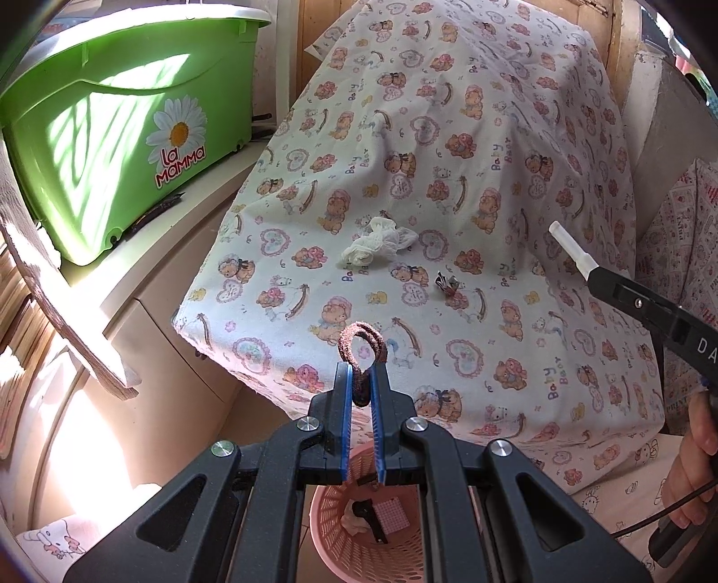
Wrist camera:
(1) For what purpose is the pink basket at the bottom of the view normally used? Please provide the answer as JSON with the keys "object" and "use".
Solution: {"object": "pink basket", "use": "holding small items or waste"}
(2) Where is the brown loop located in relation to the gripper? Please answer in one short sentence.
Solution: The brown loop is held between the tips of the gripper's jaws.
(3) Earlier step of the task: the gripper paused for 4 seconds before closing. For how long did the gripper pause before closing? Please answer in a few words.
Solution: 4 seconds
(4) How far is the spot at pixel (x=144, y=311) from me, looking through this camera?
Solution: 25.4 cm
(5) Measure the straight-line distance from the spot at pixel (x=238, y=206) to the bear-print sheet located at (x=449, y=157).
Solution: 25.6 cm
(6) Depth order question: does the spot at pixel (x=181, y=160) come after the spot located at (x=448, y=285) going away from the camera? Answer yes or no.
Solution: Yes
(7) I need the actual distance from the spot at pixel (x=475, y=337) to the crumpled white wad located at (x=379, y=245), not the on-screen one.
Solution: 12.1 cm
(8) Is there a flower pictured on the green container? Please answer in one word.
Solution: Yes
